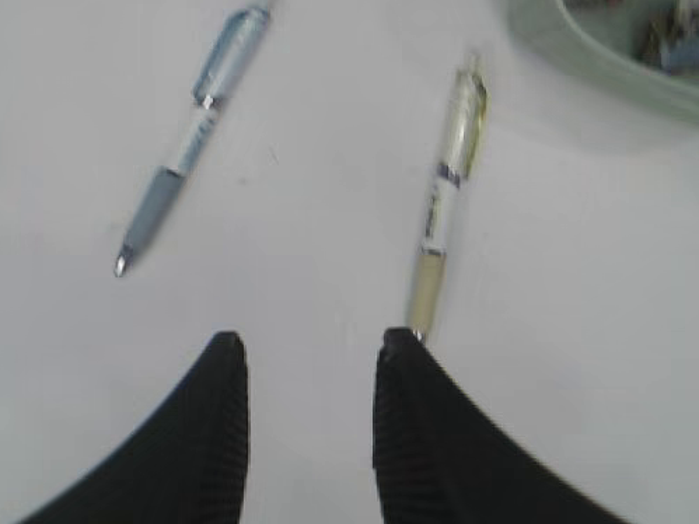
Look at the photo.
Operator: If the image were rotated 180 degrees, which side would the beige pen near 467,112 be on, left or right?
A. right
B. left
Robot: B. left
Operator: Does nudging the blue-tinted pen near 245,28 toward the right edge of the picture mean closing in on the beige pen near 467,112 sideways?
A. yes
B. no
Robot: A. yes
